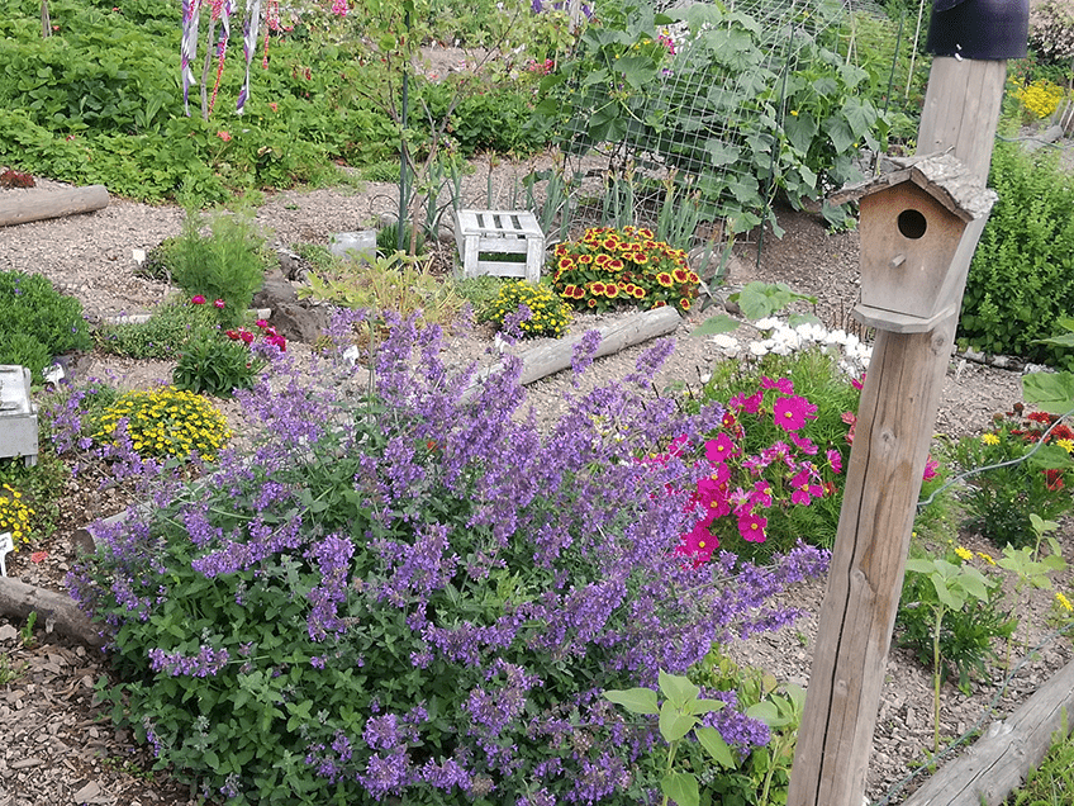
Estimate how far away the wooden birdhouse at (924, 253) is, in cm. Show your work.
Endpoints: (914, 156), (914, 334)
Physical size ~ 27.8 cm
Size in the image = 334 - 156 = 178 px
Focal length ~ 1250 px
Depth = focal length * physical size / size in the image = 1250 * 27.8 / 178 = 195.2 cm
